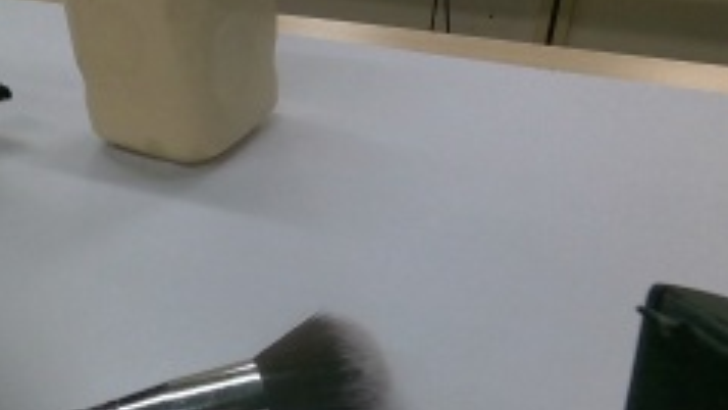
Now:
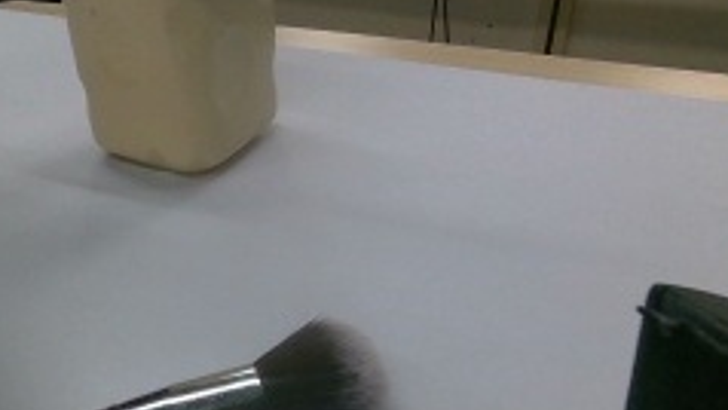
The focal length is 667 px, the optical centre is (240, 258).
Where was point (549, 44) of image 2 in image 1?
[550, 35]
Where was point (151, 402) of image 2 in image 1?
[149, 397]
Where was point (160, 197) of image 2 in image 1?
[159, 187]
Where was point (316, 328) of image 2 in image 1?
[318, 324]
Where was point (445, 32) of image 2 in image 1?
[445, 21]
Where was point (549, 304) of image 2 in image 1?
[553, 299]
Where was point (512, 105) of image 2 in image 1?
[516, 96]
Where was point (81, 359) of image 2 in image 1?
[78, 352]
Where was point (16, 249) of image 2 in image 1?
[13, 239]
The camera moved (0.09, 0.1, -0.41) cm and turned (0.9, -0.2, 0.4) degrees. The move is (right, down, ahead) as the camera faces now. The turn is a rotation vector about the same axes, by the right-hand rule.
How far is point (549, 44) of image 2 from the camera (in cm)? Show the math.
Match in image 1: (550, 35)
Lens distortion: small
Corrected for the turn = (550, 35) rotated by (-0.9, 0.2, -0.4) degrees = (550, 44)
Disparity in x = 550 - 549 = 1 px, too small to triangulate
Depth by eye ≈ 139.7 cm
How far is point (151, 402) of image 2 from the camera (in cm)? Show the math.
Match in image 1: (149, 397)
Lens distortion: small
Corrected for the turn = (149, 397) rotated by (-0.9, 0.2, -0.4) degrees = (152, 409)
Disparity in y = 409 - 402 = 7 px, too small to triangulate
Depth by eye ≈ 19.3 cm
